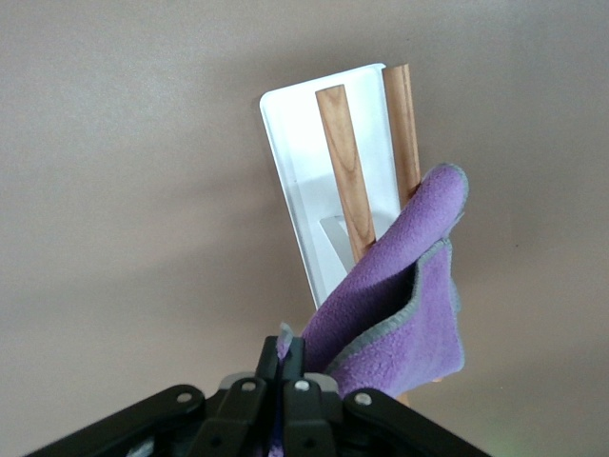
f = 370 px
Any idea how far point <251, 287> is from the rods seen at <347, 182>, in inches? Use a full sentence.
The estimated distance from the rods seen at <347, 182> to point <251, 287> is 7.7 in.
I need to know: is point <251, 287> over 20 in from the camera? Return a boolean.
False
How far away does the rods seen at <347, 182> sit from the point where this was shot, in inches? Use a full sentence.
The distance between the lens and the rods seen at <347, 182> is 7.6 in.
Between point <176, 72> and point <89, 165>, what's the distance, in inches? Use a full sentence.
Measured in 3D, the distance from point <176, 72> to point <89, 165> is 4.0 in.
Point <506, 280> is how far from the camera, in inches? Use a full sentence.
Point <506, 280> lies at roughly 15.5 in from the camera.
